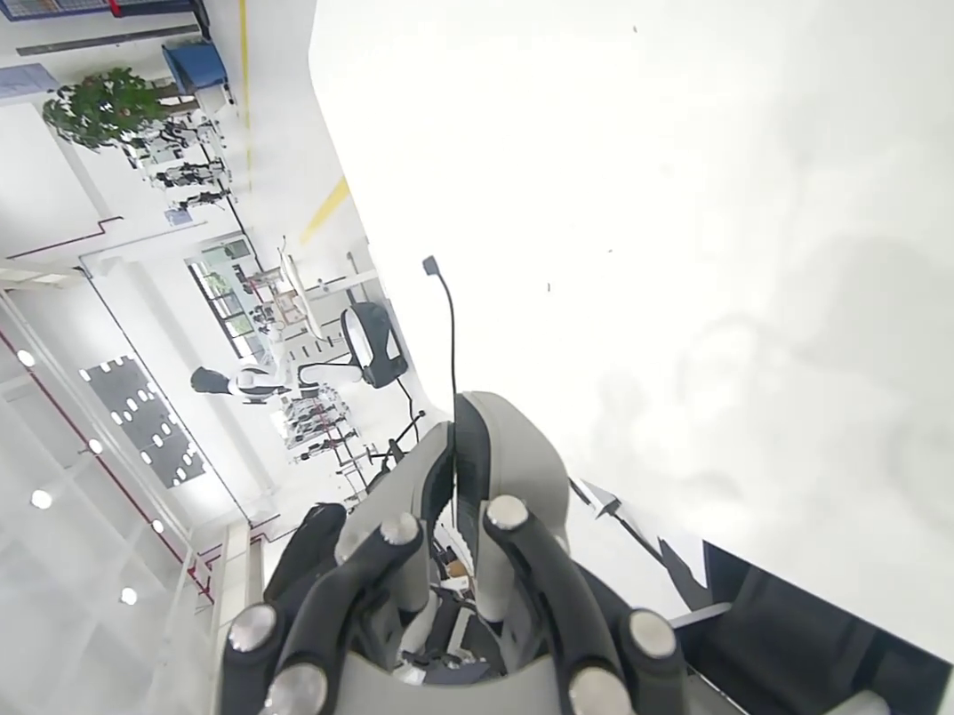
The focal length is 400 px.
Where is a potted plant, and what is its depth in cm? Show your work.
Pixel: (111, 104)
Edge pixels: (54, 128), (155, 87)
Apparent size = √((155 − 54)² + (128 − 87)²) = 109 px
Physical size ≈ 104.8 cm
Distance from the camera = focal length × physical size / apparent size = 400 × 104.8 / 109 = 384.6 cm
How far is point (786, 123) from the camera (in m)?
0.169
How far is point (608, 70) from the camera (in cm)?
22.4
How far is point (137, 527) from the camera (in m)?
5.580
